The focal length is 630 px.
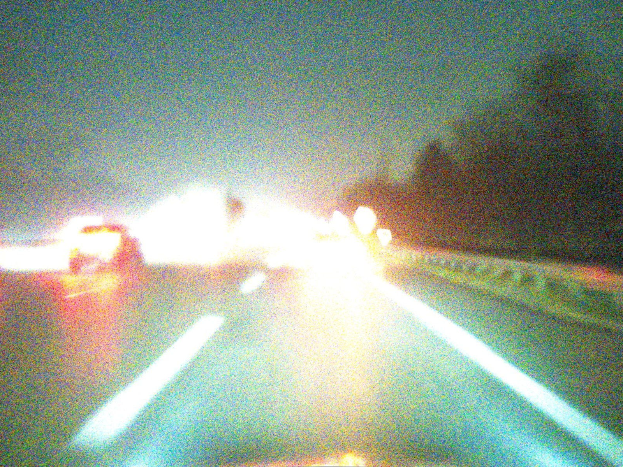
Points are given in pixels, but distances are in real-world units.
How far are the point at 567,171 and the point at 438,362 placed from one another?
1603cm

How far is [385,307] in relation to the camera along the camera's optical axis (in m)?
12.5

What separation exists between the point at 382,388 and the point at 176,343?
3.24 metres

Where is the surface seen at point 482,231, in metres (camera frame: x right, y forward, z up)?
(8.21, 30.02, 0.10)

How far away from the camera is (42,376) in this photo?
6664 mm

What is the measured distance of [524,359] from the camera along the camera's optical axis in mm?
7645

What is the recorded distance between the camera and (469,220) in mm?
31829

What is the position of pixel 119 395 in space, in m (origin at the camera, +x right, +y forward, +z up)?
(-1.79, 5.93, -1.44)

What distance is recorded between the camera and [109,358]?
758cm

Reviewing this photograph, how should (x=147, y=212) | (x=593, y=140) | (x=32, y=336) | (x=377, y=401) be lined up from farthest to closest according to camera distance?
(x=147, y=212)
(x=593, y=140)
(x=32, y=336)
(x=377, y=401)

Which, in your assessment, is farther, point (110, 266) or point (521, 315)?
point (110, 266)

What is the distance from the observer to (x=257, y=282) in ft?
61.2

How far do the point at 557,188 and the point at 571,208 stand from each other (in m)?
0.88

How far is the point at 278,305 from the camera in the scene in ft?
42.9

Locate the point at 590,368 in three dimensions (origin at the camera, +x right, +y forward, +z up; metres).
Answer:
(3.21, 7.17, -1.48)

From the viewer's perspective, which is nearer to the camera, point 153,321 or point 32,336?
point 32,336

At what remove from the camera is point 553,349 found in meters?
8.34

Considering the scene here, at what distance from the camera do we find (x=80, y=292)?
14843 millimetres

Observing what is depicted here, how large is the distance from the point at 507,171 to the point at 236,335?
928 inches

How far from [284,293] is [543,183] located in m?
11.1

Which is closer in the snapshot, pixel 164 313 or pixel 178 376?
pixel 178 376

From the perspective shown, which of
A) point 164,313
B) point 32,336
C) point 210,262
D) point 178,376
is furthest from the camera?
point 210,262

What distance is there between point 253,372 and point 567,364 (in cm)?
366
